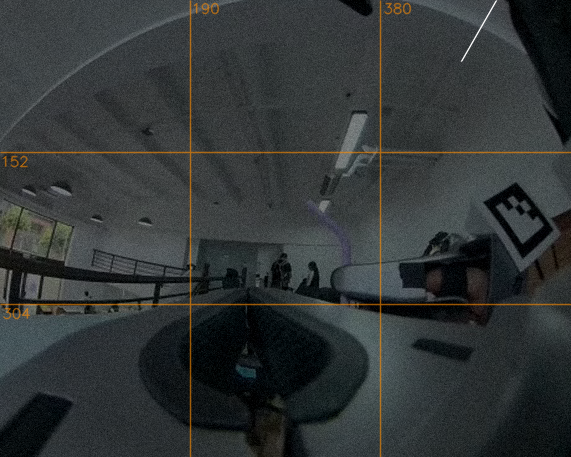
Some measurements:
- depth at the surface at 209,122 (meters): 2.65
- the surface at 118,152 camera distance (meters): 3.12
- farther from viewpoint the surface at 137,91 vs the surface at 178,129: surface at 178,129
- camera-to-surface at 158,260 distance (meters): 5.65
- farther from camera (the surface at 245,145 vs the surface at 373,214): surface at 373,214
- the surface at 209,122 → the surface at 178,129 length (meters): 0.75
